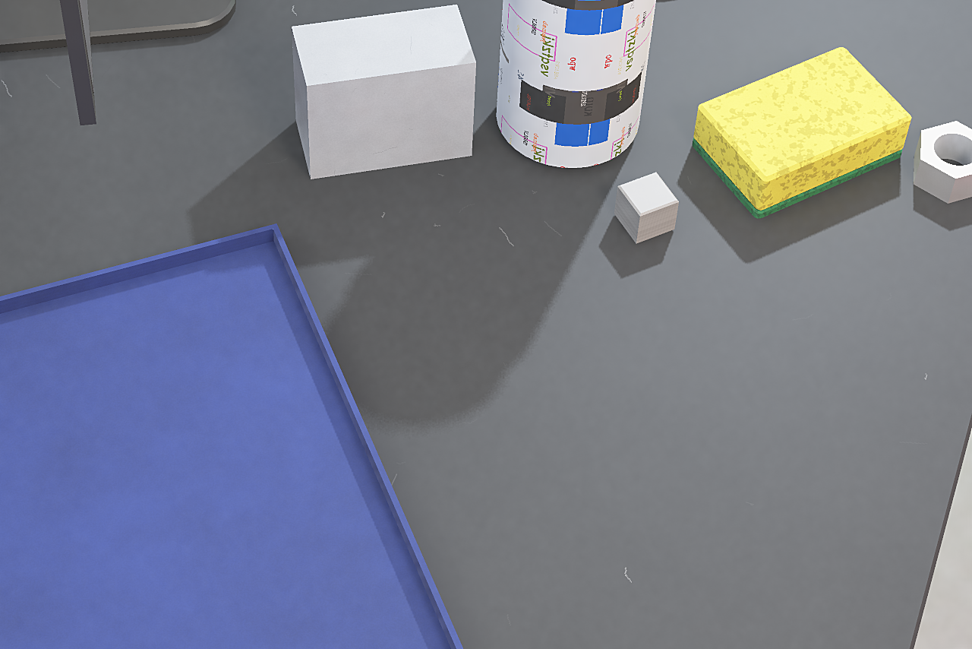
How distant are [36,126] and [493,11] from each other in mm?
276

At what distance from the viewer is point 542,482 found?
101.7 cm

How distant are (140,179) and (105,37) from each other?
10.8 cm

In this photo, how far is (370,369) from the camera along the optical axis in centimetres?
105.6

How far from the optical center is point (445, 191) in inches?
44.68

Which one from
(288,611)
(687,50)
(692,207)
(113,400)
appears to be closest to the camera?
(288,611)

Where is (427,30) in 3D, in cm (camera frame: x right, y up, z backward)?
(-3.2, 15.8, -111.1)

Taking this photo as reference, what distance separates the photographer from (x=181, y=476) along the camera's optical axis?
100.7cm

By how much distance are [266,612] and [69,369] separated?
0.18 metres

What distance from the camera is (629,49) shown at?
3.559 feet

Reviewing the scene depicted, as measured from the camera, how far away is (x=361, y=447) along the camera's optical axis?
1.02 m

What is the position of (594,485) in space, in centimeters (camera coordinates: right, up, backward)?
(5.3, -7.9, -101.7)

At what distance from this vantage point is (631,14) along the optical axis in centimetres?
106.4

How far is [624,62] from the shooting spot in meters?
1.09

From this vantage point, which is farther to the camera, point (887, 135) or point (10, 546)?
point (887, 135)

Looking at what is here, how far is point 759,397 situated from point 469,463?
15.4 cm

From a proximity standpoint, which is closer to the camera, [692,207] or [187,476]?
[187,476]
